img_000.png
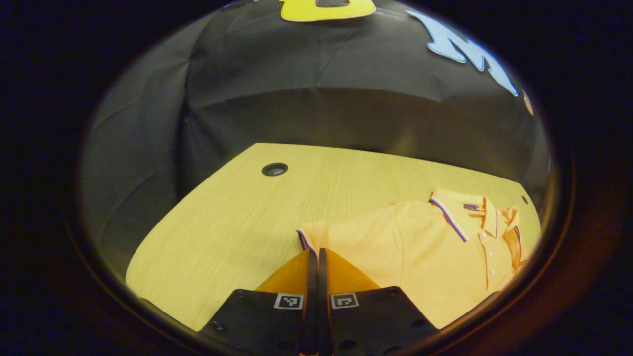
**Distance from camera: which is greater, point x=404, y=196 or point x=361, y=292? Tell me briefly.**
Probably point x=404, y=196.

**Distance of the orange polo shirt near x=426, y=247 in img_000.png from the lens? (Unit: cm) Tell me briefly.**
Roughly 14.9 cm.

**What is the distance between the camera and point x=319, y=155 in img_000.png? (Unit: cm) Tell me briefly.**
It's 37.2 cm away.

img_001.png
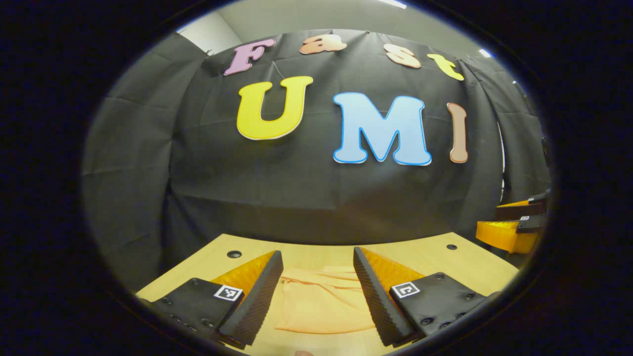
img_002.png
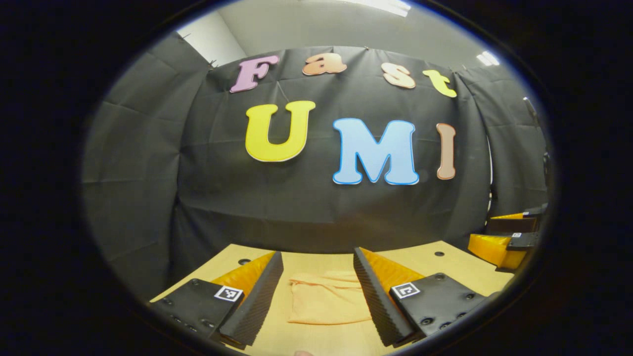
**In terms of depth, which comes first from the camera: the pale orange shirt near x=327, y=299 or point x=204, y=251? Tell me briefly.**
The pale orange shirt near x=327, y=299 is closest.

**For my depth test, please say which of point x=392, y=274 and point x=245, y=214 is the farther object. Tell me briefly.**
Farther: point x=245, y=214

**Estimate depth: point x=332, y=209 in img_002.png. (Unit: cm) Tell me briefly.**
Looks like 65.8 cm.

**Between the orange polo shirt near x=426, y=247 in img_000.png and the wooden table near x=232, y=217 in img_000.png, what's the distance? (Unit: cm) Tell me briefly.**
About 26.8 cm, straight-line.

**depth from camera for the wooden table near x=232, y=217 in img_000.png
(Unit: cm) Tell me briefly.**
It's 20.2 cm away.

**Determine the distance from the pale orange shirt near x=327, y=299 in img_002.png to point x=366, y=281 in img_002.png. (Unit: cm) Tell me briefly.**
Straight line: 41.7 cm.

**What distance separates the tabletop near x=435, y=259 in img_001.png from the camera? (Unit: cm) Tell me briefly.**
It's roughly 39.2 cm from the lens.

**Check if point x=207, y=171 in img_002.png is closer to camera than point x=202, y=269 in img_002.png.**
No.

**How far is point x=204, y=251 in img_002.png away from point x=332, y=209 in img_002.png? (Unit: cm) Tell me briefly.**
Roughly 82.4 cm.

